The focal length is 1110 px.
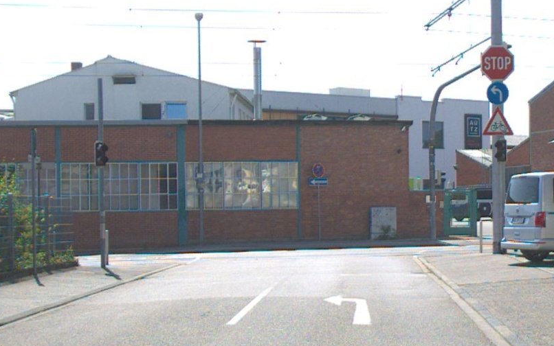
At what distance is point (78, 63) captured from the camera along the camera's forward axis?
226 feet

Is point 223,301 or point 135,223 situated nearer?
point 223,301

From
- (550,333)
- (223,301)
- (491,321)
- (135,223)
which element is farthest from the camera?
(135,223)

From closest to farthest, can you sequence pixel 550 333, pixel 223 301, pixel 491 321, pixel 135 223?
pixel 550 333 < pixel 491 321 < pixel 223 301 < pixel 135 223

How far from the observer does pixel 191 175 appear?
48.3m

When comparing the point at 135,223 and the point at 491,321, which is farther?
the point at 135,223

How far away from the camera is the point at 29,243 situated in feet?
79.8

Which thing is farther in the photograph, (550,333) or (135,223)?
(135,223)

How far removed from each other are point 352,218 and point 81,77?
74.6 feet

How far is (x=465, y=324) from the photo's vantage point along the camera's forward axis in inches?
546

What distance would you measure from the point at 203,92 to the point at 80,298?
45.1 m

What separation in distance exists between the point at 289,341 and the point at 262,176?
36.6m

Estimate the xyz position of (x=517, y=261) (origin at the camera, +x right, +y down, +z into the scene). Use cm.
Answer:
(547, 191, 2481)

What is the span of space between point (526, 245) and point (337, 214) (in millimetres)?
25773

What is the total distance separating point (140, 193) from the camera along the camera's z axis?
48.4 metres

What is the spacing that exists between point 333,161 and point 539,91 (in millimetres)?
25379

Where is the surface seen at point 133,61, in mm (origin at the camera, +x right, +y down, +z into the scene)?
(-8085, -6049, 64569)

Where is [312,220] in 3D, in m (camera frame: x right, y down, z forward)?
(1.58, 2.00, 49.07)

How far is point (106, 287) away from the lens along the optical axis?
72.5ft

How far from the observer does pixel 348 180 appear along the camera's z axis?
4931cm

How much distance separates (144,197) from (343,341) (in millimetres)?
37118

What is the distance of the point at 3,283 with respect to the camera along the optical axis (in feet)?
72.0

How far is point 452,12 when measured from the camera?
1344 inches
